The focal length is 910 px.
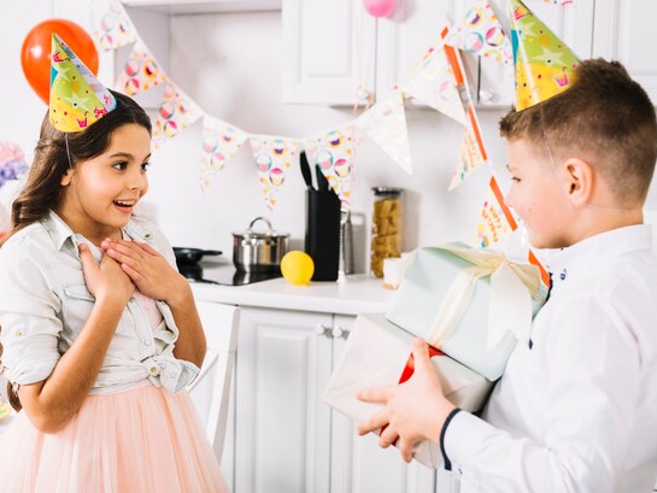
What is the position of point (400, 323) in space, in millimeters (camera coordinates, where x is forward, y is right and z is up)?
(1309, 104, -111)

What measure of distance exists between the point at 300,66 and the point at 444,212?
0.63m

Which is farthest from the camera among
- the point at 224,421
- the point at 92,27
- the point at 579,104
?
the point at 92,27

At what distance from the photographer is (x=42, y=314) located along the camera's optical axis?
4.55 feet

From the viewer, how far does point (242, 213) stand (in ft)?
10.1

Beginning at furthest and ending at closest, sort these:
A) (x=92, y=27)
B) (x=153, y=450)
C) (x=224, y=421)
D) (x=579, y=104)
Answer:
(x=92, y=27), (x=224, y=421), (x=153, y=450), (x=579, y=104)

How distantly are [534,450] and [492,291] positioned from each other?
0.73ft

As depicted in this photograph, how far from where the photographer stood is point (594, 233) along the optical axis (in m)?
1.18

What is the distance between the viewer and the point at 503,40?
7.70ft

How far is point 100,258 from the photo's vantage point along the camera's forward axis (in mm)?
1525

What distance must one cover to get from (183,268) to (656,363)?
1932mm

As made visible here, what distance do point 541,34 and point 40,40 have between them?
71.0 inches

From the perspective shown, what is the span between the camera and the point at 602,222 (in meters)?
1.18

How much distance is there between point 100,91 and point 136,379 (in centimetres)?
48

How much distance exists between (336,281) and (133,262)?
1.24m

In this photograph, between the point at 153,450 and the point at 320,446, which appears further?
the point at 320,446

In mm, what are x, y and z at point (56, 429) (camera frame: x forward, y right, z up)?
(1410, -426, -286)

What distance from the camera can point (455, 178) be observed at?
2.46m

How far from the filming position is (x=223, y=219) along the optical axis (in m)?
3.10

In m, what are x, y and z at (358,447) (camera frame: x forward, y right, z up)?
(2.42, 0.08, -0.54)

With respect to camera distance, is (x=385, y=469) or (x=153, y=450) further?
(x=385, y=469)

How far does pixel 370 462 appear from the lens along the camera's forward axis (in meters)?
2.40

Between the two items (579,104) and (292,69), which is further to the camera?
(292,69)
